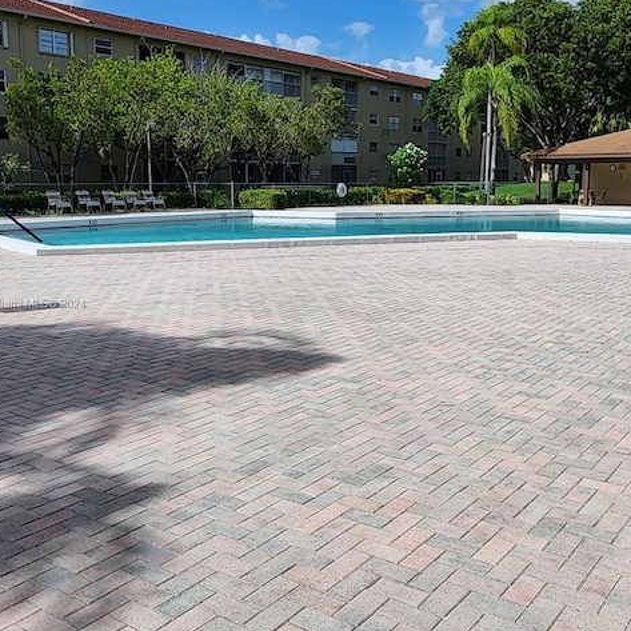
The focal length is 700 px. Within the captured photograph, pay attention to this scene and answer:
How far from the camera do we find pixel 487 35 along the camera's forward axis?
34.9 m

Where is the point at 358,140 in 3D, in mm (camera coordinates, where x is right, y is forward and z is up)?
(3171, 51146, 12929)

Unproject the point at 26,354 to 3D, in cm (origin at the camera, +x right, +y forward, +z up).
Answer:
(-266, 652, -35)

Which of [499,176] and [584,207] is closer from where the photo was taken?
[584,207]

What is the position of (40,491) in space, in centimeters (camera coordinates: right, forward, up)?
(-144, 373, -92)

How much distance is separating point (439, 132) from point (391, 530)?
57.6 m

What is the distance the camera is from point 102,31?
36700mm

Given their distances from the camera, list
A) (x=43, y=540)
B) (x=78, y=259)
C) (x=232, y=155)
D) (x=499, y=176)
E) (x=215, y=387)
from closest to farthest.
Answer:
(x=43, y=540) → (x=215, y=387) → (x=78, y=259) → (x=232, y=155) → (x=499, y=176)

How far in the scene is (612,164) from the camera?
37039 mm

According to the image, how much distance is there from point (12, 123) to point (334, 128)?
707 inches

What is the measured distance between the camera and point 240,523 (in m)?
3.38

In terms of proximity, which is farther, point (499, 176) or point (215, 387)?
point (499, 176)

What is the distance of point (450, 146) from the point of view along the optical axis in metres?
59.2

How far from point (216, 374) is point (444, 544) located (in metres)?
3.09

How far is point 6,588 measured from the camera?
2873 mm

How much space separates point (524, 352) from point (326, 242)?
1093 cm

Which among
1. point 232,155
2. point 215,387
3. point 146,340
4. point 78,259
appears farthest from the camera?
point 232,155

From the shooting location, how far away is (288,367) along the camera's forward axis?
238 inches

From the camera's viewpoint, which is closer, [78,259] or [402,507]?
[402,507]

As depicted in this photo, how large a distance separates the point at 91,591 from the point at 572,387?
3.96m

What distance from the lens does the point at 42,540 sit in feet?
10.6

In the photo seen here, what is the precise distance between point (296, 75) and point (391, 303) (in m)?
40.7

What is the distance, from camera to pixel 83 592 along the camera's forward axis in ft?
9.31
